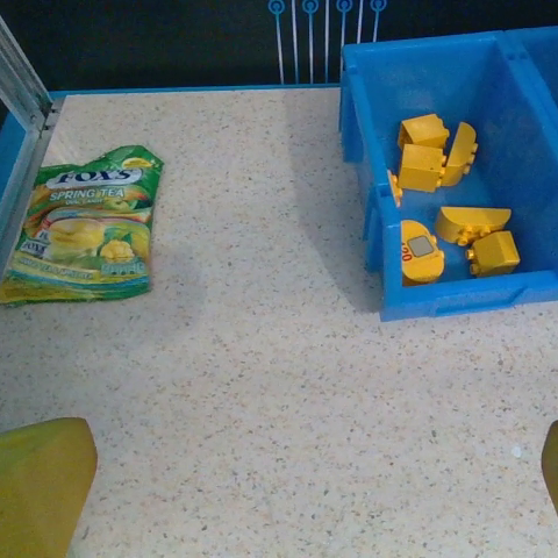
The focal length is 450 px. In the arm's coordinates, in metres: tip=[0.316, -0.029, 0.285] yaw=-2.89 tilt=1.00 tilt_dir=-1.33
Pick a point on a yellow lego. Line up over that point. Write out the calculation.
Yellow lego: at (493, 255)
Going straight down, the gripper lands at: (312, 513)
Gap right in the image ≈ 0.158 m
Gap up in the image ≈ 0.200 m
Image right, in the arm's axes = (cos(yaw), sin(yaw)) = (cos(-2.89), sin(-2.89)) = (-0.969, -0.249)
Image up, in the arm's axes = (-sin(yaw), cos(yaw)) = (0.249, -0.969)
Move = gap right · image right + gap up · image up = 0.158 · (-0.969, -0.249) + 0.200 · (0.249, -0.969) = (-0.103, -0.233) m
Target = tip + move = (0.316, -0.029) + (-0.103, -0.233) = (0.213, -0.262) m
Distance to move = √((-0.103)² + (-0.233)²) = 0.255 m
Already lined up (within 0.02 m)? 0.255 ≥ 0.02, so no
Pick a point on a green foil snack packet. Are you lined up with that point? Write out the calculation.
Green foil snack packet: at (83, 244)
Going straight down, the gripper lands at: (312, 513)
Gap right in the image ≈ -0.212 m
Gap up in the image ≈ 0.217 m
Image right, in the arm's axes = (cos(yaw), sin(yaw)) = (cos(-2.89), sin(-2.89)) = (-0.969, -0.249)
Image up, in the arm's axes = (-sin(yaw), cos(yaw)) = (0.249, -0.969)
Move = gap right · image right + gap up · image up = -0.212 · (-0.969, -0.249) + 0.217 · (0.249, -0.969) = (0.259, -0.157) m
Target = tip + move = (0.316, -0.029) + (0.259, -0.157) = (0.575, -0.186) m
Distance to move = √(0.259² + (-0.157)²) = 0.303 m
Lined up (within 0.02 m)? 0.303 ≥ 0.02, so no
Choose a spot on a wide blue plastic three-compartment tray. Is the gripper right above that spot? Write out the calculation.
Wide blue plastic three-compartment tray: at (503, 81)
Going straight down, the gripper lands at: (312, 513)
Gap right in the image ≈ 0.169 m
Gap up in the image ≈ 0.336 m
Image right, in the arm's axes = (cos(yaw), sin(yaw)) = (cos(-2.89), sin(-2.89)) = (-0.969, -0.249)
Image up, in the arm's axes = (-sin(yaw), cos(yaw)) = (0.249, -0.969)
Move = gap right · image right + gap up · image up = 0.169 · (-0.969, -0.249) + 0.336 · (0.249, -0.969) = (-0.080, -0.368) m
Target = tip + move = (0.316, -0.029) + (-0.080, -0.368) = (0.236, -0.397) m
Distance to move = √((-0.080)² + (-0.368)²) = 0.377 m
Lined up (within 0.02 m)? 0.377 ≥ 0.02, so no
